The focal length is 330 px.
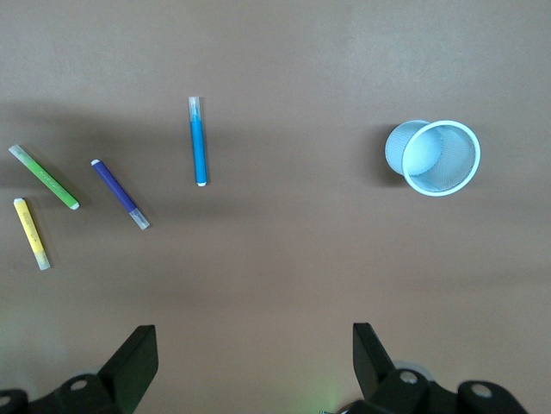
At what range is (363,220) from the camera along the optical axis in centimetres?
52.3

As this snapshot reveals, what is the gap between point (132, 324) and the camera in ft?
2.055

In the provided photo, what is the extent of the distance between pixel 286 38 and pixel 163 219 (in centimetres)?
33.6

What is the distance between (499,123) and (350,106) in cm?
20.9

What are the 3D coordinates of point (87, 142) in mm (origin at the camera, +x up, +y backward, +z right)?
(103, -519, -298)

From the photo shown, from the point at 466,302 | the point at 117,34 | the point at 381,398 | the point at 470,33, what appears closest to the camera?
the point at 381,398

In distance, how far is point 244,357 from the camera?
2.067ft

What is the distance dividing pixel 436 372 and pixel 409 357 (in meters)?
0.060

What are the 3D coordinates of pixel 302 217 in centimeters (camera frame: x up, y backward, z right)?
(-1.5, -53.1, 4.0)

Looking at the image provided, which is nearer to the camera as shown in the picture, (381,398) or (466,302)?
(381,398)

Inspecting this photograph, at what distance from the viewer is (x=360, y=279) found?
0.558 metres

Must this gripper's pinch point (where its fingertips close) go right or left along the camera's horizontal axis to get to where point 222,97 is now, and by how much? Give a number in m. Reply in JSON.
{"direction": "left", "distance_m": 0.069}

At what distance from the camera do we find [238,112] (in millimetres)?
486

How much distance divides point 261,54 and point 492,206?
40.8 centimetres

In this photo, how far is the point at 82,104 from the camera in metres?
0.501

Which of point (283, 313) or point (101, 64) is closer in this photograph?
point (101, 64)

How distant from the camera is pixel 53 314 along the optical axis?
0.634 meters

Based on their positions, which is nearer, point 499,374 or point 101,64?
point 101,64

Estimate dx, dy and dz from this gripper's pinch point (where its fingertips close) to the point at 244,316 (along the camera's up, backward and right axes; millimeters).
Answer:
(-134, -436, -50)

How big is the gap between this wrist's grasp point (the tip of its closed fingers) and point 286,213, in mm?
371

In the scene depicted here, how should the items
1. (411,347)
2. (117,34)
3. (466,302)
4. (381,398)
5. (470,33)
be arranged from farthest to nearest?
(411,347)
(466,302)
(117,34)
(470,33)
(381,398)

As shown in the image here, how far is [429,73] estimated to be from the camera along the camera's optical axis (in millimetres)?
449

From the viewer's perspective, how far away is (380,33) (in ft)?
1.438

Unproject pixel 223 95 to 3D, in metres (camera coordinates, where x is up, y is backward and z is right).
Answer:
(0.163, -0.480, -0.078)

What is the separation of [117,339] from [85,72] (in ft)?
1.578

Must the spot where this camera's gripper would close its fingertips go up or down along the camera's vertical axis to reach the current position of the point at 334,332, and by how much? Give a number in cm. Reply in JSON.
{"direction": "down", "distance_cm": 16.2}

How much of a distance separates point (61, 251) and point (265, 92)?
45.3cm
